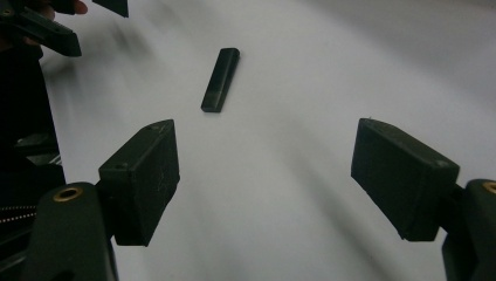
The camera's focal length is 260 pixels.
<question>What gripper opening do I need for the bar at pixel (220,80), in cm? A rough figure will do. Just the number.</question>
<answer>2</answer>
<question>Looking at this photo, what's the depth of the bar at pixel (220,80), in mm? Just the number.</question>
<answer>211</answer>
